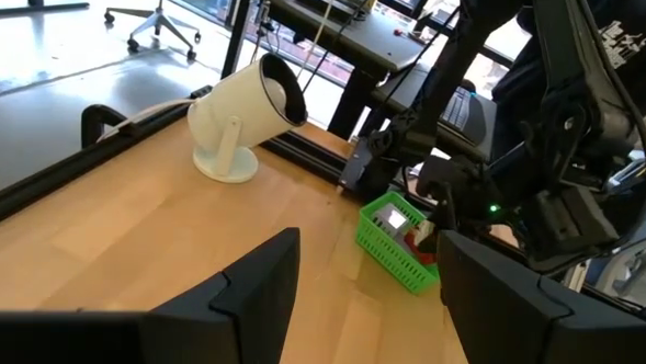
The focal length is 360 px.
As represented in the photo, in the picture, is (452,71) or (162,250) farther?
(452,71)

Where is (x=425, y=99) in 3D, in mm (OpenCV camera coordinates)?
(156, -127, 538)

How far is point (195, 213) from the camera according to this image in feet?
1.593

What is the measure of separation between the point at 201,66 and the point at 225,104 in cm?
246.8

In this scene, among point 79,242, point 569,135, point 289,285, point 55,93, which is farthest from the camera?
point 55,93

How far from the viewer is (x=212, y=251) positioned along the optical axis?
0.449 meters

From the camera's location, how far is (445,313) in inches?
20.48

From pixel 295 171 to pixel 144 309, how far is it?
34.5 cm

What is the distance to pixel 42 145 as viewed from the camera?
1.585m

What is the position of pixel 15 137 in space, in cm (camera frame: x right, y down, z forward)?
(-132.5, -19.2, 156.4)

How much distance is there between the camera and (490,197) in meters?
0.392

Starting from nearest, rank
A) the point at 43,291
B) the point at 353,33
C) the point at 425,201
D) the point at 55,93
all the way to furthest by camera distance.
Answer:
the point at 43,291
the point at 425,201
the point at 353,33
the point at 55,93

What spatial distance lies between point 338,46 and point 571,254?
0.782 m

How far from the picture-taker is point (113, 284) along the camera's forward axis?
37.4 cm

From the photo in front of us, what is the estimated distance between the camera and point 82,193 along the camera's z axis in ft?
1.451

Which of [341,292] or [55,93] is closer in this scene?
[341,292]

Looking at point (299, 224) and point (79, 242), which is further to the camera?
point (299, 224)

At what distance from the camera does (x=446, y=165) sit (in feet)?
1.382

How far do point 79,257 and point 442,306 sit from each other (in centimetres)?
47.5

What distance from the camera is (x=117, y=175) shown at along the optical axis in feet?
1.588

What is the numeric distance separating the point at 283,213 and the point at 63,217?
0.900ft

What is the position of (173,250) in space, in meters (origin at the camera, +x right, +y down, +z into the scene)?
(-0.179, 0.082, 0.431)

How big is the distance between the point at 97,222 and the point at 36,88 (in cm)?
194.6
